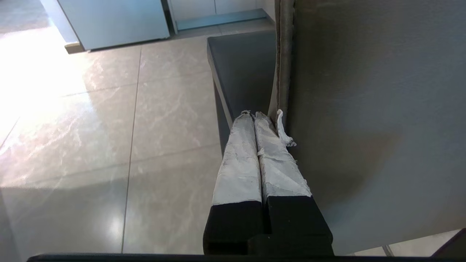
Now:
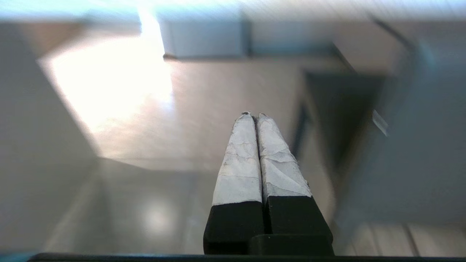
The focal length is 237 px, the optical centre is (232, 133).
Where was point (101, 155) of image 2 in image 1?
[0, 186]
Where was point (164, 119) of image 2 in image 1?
[81, 124]
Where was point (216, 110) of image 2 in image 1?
[142, 100]
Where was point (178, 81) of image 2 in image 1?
[94, 75]
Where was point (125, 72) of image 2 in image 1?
[24, 75]
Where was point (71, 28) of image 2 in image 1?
out of view
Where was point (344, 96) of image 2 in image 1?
[255, 58]
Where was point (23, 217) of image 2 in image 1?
out of view
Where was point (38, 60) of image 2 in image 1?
out of view
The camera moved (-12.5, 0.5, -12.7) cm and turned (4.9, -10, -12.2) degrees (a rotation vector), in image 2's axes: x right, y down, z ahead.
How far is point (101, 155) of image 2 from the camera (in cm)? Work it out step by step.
Match in image 1: (0, 186)
Lens distortion: small
Corrected for the turn = (0, 186) rotated by (-4.9, 10, 12.2) degrees = (61, 158)
Shift in x = 61 - 101 = -40 px
Pixels from centre = 61 - 232 = -171 px
Depth = (focal length · move right - pixels from centre · move ahead) / shift = (237 · (-12.5) - (-171) · (-12.7)) / (-40) = (-2962.5 - 2171.7) / (-40) = -5134.2 / (-40) = 128.4 cm
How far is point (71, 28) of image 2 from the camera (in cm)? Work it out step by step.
Match in image 1: out of view, so can't triangulate
Depth by eye ≈ 257.6 cm
